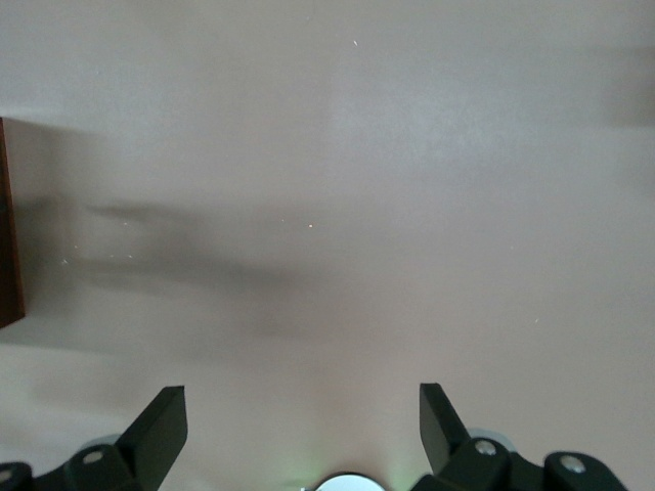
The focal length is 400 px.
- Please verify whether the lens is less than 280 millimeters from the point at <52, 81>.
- No
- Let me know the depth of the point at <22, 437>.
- The picture puts the point at <22, 437> at a depth of 778 millimeters.
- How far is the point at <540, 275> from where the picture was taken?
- The point at <540, 275> has a depth from the camera of 615 millimeters.
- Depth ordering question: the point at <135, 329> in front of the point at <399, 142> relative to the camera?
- No
